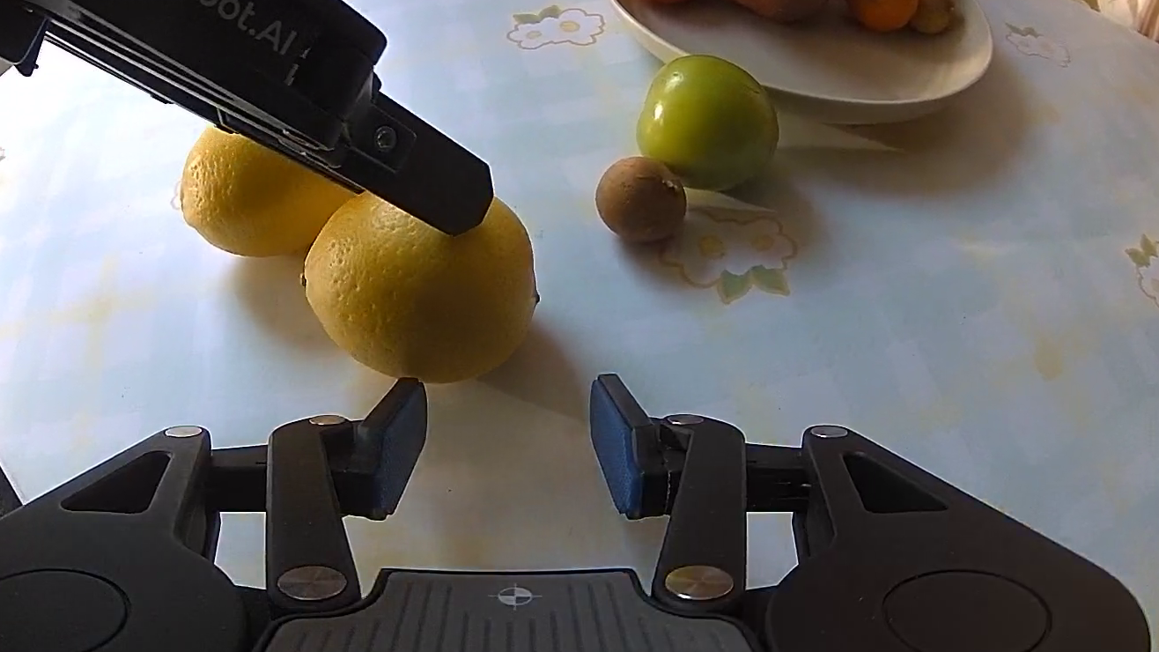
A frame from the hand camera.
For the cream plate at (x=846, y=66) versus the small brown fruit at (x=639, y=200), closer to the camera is the small brown fruit.
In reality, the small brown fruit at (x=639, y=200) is 1.2 in wide.
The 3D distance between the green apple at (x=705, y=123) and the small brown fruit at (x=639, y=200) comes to 1.3 in.
